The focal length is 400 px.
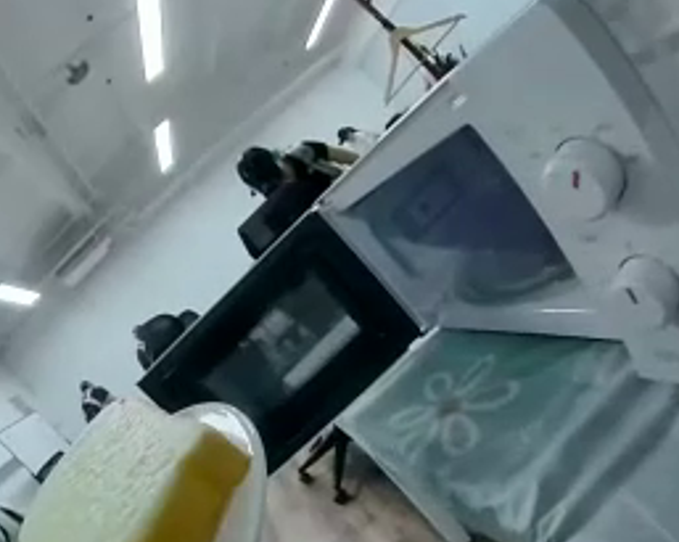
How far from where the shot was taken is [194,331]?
498 millimetres

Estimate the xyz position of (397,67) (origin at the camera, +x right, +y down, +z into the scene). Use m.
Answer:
(0.251, -0.797, 1.594)

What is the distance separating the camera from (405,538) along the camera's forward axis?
3.830 feet

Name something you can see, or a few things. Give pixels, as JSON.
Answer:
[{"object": "plate", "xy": [231, 530]}, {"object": "food", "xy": [136, 479]}, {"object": "microwave", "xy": [542, 236]}]

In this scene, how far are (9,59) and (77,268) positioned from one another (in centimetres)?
288.9

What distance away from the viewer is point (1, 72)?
6.853 feet

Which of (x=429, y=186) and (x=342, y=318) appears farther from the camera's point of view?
(x=342, y=318)

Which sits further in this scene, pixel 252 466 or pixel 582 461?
pixel 582 461

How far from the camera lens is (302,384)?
21.32 inches

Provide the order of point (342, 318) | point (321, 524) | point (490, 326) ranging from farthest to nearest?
point (321, 524) → point (342, 318) → point (490, 326)

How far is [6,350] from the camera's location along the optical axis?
3.943 metres

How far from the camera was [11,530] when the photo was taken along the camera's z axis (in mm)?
1606

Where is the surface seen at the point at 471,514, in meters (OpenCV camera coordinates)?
(0.123, 0.196, 0.304)

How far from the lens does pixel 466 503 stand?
0.310 m

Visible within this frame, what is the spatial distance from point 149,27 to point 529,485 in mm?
3301

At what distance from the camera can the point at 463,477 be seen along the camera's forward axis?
32.6cm

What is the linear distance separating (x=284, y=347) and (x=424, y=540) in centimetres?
100.2

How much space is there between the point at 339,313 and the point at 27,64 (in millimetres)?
3299
